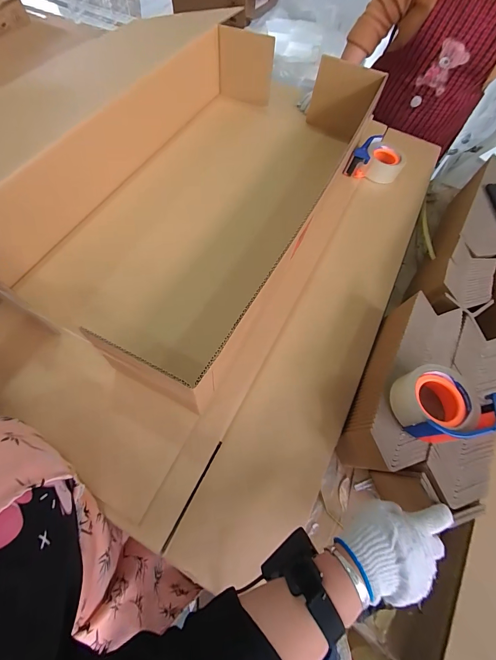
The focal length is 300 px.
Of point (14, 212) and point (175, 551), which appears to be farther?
point (14, 212)

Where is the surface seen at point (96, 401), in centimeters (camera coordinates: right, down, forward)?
(-27.1, 12.3, 52.9)

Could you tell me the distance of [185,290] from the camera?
0.62 m

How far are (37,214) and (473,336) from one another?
988 millimetres

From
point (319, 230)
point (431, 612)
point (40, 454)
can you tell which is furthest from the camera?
point (319, 230)

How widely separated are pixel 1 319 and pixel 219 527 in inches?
21.60

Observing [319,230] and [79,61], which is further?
[79,61]

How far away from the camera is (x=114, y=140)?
653mm

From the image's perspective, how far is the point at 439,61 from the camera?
0.84m

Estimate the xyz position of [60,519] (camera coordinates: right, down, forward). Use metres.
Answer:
(-0.151, 0.150, 0.243)

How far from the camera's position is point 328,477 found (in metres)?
0.60

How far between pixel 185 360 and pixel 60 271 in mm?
357

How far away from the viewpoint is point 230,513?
48.1 cm

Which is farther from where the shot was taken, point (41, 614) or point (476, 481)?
point (476, 481)

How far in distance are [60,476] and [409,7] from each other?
4.332ft

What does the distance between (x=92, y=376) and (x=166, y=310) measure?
7.12 inches

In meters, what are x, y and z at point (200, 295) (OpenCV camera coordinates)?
(-0.102, -0.075, 0.617)

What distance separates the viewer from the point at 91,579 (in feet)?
1.38

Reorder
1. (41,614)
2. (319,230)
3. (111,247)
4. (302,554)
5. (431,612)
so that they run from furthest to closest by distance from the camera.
1. (319,230)
2. (111,247)
3. (431,612)
4. (302,554)
5. (41,614)

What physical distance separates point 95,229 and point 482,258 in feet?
2.78

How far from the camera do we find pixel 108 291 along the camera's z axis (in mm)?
615

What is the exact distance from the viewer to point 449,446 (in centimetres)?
47.3

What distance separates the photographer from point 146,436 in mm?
510
